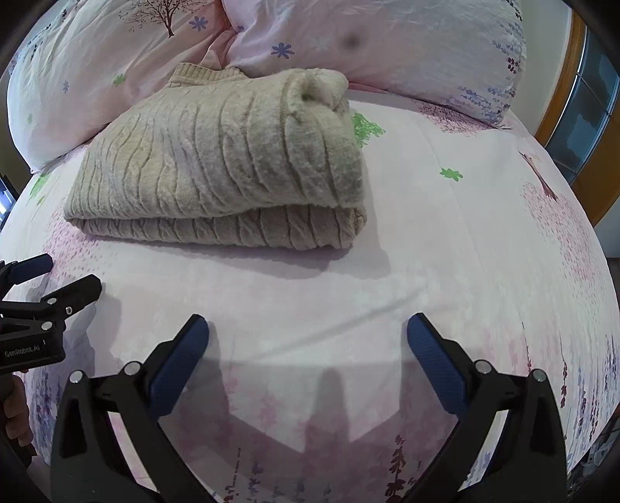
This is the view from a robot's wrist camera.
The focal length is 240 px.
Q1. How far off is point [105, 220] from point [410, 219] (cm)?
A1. 23.1

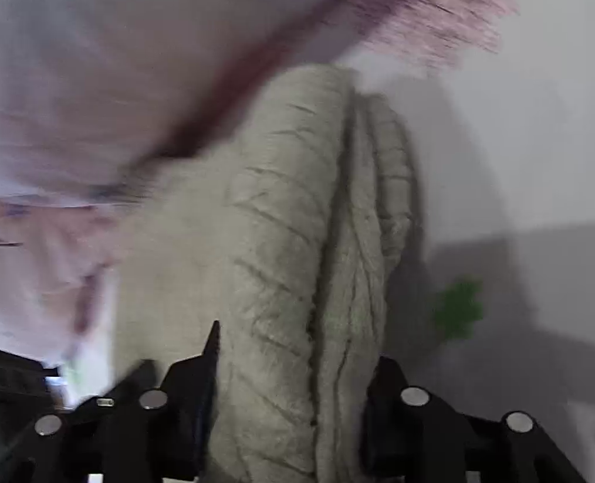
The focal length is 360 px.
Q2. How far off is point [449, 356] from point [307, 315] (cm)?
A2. 6.1

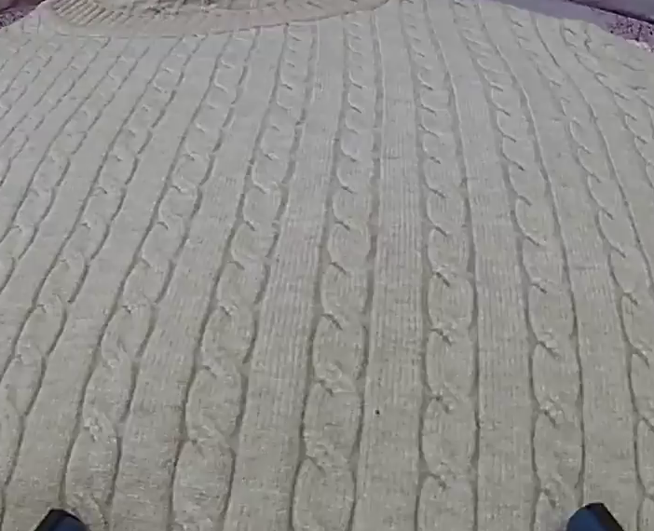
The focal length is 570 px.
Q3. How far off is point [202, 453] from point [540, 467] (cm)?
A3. 8.0

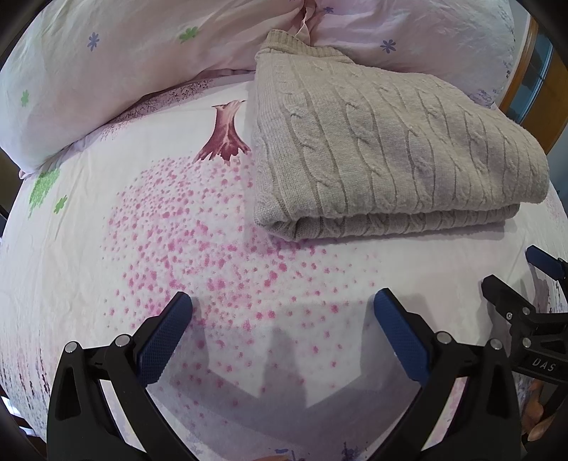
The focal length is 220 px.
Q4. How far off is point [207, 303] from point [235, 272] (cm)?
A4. 2.2

